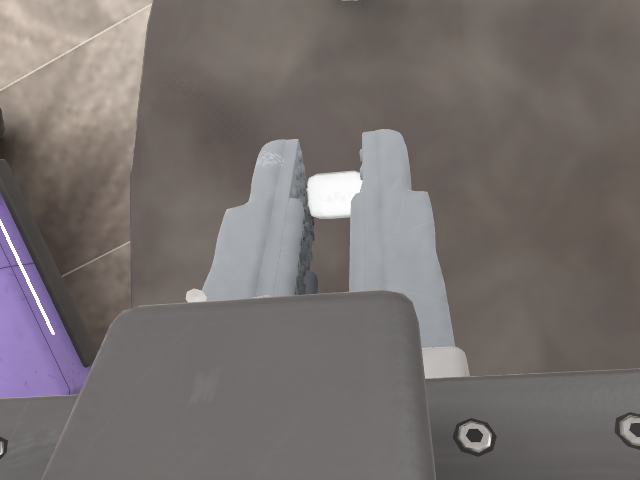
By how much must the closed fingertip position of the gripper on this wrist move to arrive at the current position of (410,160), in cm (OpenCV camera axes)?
(3.5, -1.8, 9.2)

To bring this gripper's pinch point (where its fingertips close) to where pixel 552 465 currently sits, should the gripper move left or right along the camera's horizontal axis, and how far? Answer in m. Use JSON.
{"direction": "right", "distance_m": 0.021}

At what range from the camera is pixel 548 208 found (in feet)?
0.799

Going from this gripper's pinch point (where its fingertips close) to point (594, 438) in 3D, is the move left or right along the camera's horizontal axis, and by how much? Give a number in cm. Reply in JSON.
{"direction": "right", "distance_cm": 2.6}

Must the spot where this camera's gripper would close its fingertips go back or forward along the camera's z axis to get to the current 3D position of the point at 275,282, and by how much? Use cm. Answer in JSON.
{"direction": "back", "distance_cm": 5.0}

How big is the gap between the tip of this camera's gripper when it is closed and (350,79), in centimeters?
10.8

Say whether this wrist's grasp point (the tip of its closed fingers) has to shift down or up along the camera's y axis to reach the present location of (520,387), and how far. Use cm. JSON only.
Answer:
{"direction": "down", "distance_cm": 3.5}

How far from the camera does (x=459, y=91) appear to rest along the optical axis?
0.807ft

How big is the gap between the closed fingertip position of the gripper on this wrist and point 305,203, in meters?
0.015

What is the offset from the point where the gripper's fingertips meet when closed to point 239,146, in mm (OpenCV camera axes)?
(-41, -25, 101)

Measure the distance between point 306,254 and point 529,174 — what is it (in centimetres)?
13.7

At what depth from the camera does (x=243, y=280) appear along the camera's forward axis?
0.107 metres

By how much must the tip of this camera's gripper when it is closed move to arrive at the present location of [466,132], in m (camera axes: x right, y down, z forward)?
(0.058, -0.029, 0.089)

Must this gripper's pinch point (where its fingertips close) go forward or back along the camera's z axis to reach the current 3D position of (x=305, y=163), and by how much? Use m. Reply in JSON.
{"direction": "forward", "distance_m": 0.098}

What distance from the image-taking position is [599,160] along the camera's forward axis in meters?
0.240

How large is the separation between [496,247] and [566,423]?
0.188m

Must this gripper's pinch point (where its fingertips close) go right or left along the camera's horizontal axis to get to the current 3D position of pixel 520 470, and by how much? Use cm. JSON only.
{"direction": "right", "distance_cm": 1.7}

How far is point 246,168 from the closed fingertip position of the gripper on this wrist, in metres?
0.109

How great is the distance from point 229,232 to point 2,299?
0.637 metres

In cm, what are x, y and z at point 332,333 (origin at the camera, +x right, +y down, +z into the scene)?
(0.1, 0.9, 5.3)
